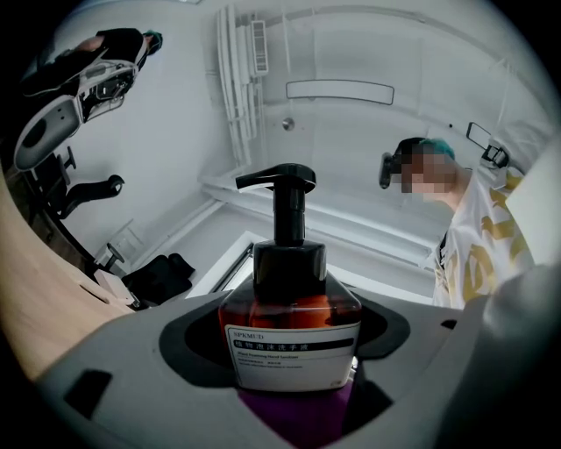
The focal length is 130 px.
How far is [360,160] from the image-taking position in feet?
5.687

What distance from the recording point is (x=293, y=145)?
2.110m

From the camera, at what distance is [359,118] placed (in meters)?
1.397

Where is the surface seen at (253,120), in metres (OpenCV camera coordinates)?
(-0.510, -1.691, 1.787)

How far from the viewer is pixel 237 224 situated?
1771 mm

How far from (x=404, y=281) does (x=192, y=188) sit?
3043 mm

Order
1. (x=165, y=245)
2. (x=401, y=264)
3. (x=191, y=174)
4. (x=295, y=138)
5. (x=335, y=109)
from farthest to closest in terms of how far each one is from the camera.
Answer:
1. (x=295, y=138)
2. (x=191, y=174)
3. (x=335, y=109)
4. (x=165, y=245)
5. (x=401, y=264)

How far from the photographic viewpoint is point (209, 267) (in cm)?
130.5

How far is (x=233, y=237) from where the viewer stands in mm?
1608

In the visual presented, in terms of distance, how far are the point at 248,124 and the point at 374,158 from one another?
1981mm

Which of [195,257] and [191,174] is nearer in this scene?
[195,257]

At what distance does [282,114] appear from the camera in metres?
1.807

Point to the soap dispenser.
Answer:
(294, 316)

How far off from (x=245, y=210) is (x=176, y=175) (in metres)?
1.143

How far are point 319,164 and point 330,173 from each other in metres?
0.232

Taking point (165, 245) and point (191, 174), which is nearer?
point (165, 245)

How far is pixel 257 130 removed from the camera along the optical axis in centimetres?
200.3

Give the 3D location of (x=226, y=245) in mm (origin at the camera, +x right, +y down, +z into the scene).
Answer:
(-707, 249, 1512)
